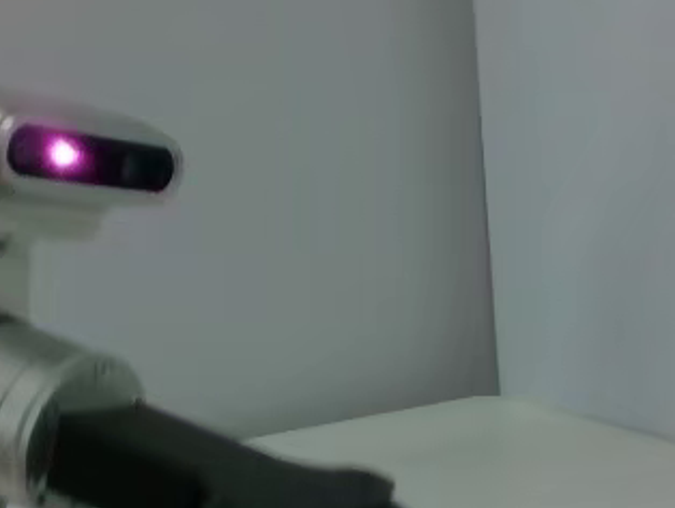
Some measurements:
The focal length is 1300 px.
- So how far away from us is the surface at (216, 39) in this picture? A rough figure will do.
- 0.89 metres.
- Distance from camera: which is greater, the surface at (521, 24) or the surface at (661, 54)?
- The surface at (521, 24).
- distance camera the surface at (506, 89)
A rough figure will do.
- 0.93 metres.
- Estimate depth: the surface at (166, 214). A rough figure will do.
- 0.89 metres.
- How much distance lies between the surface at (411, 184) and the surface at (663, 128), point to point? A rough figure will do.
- 0.23 metres.
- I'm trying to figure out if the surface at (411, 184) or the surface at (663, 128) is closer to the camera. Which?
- The surface at (663, 128).
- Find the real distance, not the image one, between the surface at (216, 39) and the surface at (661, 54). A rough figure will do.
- 0.29 metres.
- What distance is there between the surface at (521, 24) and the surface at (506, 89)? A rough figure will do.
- 0.05 metres.
